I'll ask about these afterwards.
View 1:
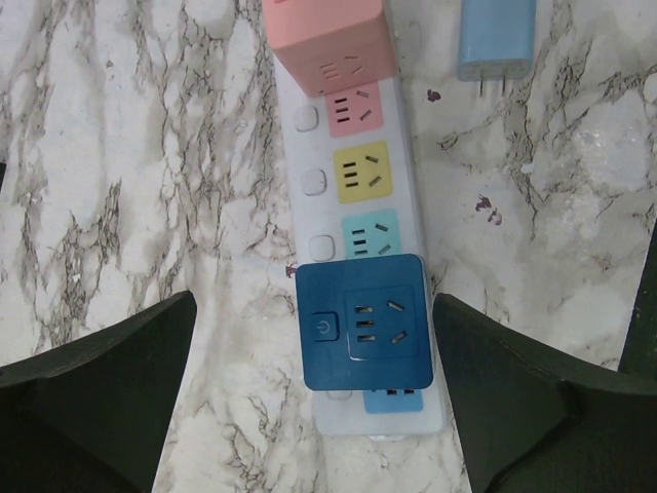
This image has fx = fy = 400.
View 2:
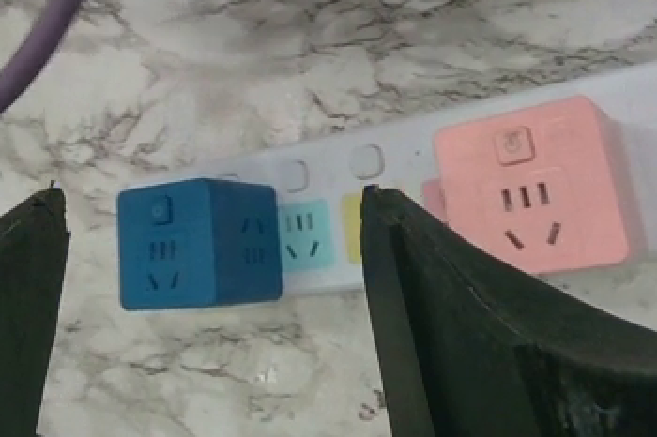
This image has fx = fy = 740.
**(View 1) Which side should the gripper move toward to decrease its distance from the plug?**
right

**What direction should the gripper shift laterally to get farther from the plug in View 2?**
right

